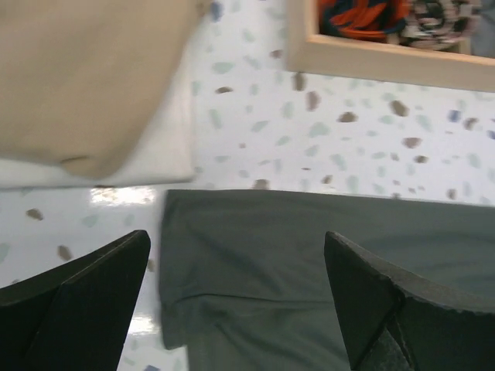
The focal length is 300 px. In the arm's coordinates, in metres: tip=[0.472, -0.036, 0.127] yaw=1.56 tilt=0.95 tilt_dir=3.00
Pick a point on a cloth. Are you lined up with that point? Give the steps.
Cloth: pixel (88, 66)
Spot straight below the gripper: (216, 228)
Gap right in the picture ≈ -0.090 m
Gap up in the picture ≈ 0.107 m
Picture right, in the arm's axes = (cos(yaw), sin(yaw)) = (cos(1.56), sin(1.56)) = (0.011, 1.000)
Picture up, in the arm's axes = (-sin(yaw), cos(yaw)) = (-1.000, 0.011)
Move = gap right × picture right + gap up × picture up = -0.090 × (0.011, 1.000) + 0.107 × (-1.000, 0.011) = (-0.108, -0.089) m
New position = tip + move = (0.472, -0.036) + (-0.108, -0.089) = (0.364, -0.125) m
Length of the move = √((-0.108)² + (-0.089)²) = 0.140 m
Lined up (within 0.02 m)? 0.140 ≥ 0.02, so no
